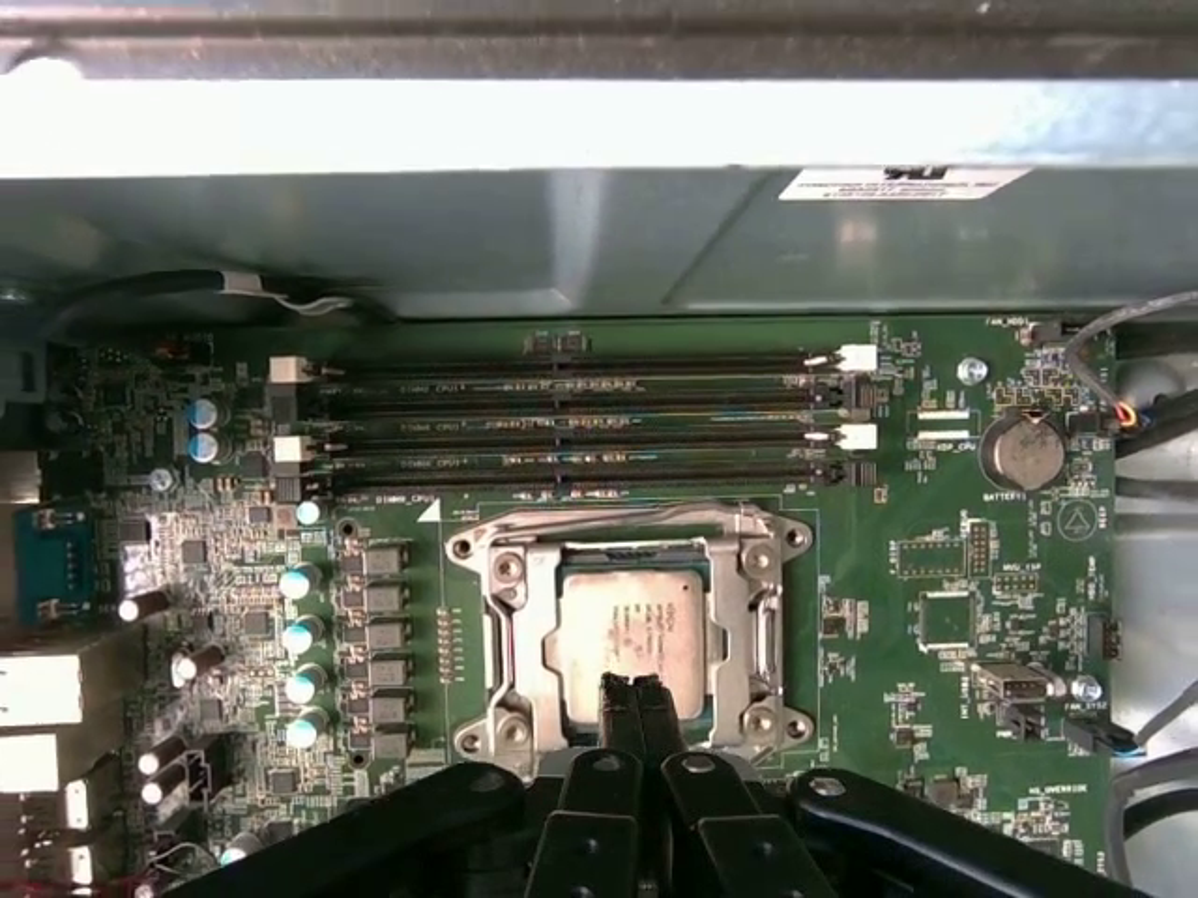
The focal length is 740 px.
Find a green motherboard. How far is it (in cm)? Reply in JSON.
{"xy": [936, 564], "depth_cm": 21.8}
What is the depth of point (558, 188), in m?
0.11
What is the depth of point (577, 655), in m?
0.21
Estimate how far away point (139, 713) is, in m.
0.21
